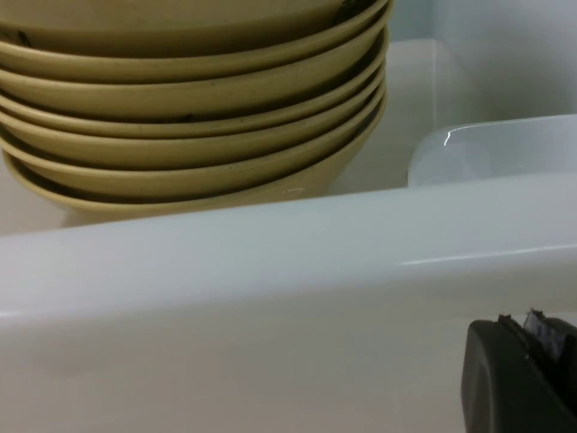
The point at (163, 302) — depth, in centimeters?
around 13 centimeters
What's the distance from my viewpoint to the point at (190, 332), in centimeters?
around 13 centimeters
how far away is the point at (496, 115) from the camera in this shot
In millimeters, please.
around 445 millimeters
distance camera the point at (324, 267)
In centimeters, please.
around 13 centimeters
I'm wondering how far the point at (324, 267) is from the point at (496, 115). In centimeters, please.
around 37 centimeters
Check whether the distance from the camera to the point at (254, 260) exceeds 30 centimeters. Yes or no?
no
